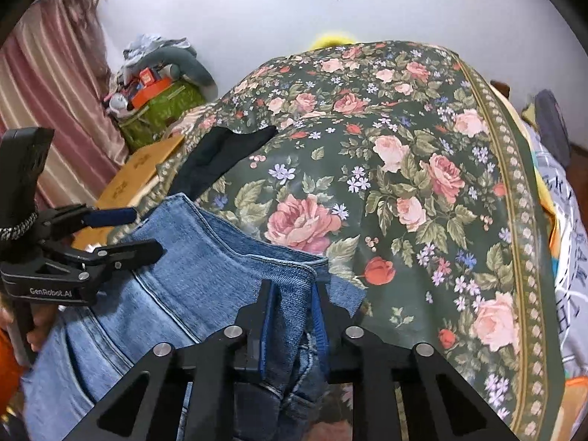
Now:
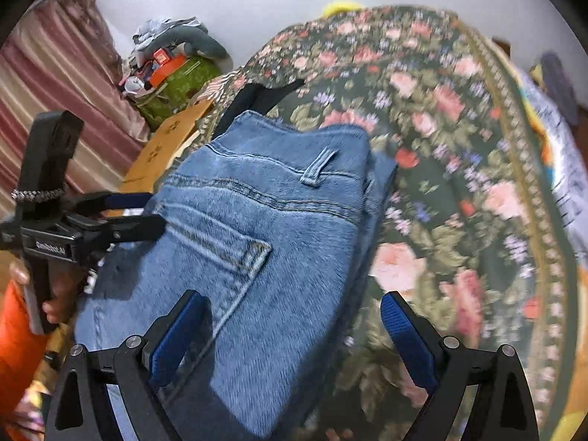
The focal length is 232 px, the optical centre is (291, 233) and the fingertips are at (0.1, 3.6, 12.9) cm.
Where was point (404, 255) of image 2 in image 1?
[343, 437]
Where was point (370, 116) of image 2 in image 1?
[339, 207]
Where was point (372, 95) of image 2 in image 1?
[346, 172]
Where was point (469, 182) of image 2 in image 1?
[459, 297]
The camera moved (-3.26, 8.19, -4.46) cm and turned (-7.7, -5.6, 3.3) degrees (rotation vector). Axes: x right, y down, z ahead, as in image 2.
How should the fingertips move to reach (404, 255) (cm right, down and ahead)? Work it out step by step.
In image 1: (343, 437)
Lens distortion: too large to triangulate
Estimated depth ≈ 13.9 cm
Right of the camera ≈ 7.5 cm
Down from the camera ≈ 1.5 cm
From the fingertips = (right, down, depth) - fingertips = (7.5, 1.5, 13.9) - (0.1, 3.6, 12.9) = (7.4, -2.1, 1.0) cm
Between the fingers? no
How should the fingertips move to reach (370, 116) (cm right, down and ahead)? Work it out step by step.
In image 1: (339, 207)
Lens distortion: too large to triangulate
Estimated depth ≈ 22.7 cm
Right of the camera ≈ 8.9 cm
Down from the camera ≈ -13.2 cm
From the fingertips = (right, down, depth) - fingertips = (8.9, -13.2, 22.7) - (0.1, 3.6, 12.9) = (8.8, -16.8, 9.8) cm
Between the fingers? no
